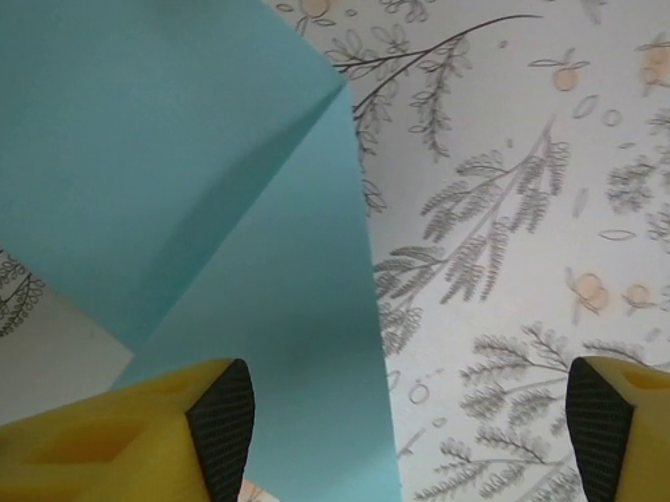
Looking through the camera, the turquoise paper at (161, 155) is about 11.8 centimetres away.
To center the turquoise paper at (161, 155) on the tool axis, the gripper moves 5.6 centimetres left and 2.7 centimetres up.
